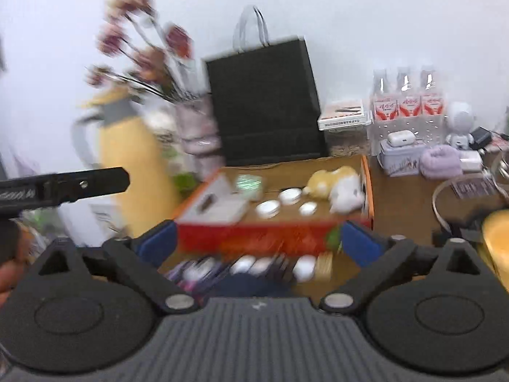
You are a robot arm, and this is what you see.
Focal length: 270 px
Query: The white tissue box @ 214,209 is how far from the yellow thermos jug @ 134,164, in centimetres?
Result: 18.0
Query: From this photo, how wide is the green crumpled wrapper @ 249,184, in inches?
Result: 2.4
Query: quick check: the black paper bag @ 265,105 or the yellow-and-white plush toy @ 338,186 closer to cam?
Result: yellow-and-white plush toy
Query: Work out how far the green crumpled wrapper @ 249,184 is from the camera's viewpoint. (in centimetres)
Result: 57.1
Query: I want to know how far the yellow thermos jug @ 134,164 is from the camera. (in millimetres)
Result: 473
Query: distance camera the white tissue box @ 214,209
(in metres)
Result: 0.525
